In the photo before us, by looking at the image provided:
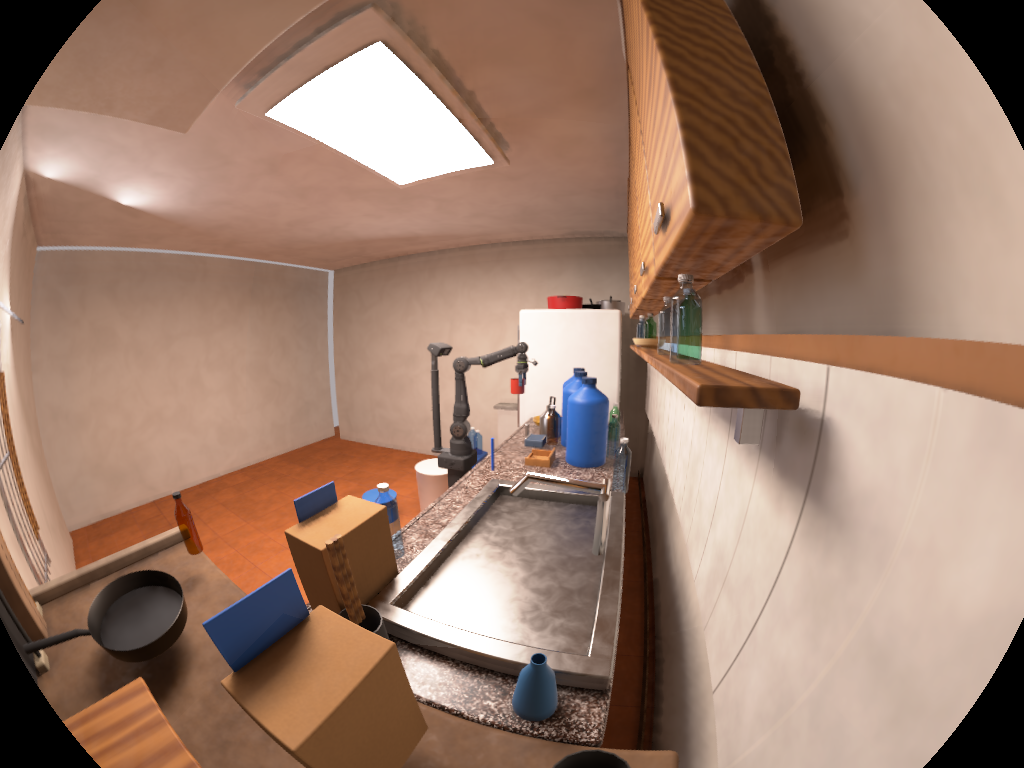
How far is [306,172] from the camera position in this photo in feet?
5.427

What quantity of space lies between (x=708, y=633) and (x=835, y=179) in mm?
953

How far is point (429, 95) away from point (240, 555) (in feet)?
10.714

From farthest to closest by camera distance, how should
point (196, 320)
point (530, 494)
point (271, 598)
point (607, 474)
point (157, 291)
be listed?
point (196, 320) > point (157, 291) > point (607, 474) > point (530, 494) > point (271, 598)

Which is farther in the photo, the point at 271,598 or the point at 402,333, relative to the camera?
the point at 402,333

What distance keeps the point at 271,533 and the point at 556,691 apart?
294.7 centimetres

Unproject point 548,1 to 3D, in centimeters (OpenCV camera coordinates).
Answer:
(12.0, -125.6, 59.1)

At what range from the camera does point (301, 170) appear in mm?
1610

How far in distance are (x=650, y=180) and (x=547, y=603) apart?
113.6 centimetres

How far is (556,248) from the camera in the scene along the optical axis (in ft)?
12.077

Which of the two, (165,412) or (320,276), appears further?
(320,276)

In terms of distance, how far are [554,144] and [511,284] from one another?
2.296m

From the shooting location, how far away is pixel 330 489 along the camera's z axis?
0.760 meters

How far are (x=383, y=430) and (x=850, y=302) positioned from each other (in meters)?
5.156

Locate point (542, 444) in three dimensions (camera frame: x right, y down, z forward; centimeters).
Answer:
(19.2, 38.2, 211.2)

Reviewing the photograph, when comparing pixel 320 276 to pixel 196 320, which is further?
pixel 320 276

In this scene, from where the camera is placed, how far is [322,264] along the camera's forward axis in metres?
4.279

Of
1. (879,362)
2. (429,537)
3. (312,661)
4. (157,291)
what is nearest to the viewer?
(879,362)

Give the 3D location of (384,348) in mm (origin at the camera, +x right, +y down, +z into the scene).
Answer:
(-1819, -506, 4589)

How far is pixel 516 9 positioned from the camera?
0.636 meters

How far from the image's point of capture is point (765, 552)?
0.411m

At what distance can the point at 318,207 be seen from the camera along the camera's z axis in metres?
2.272

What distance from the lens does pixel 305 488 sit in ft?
10.570
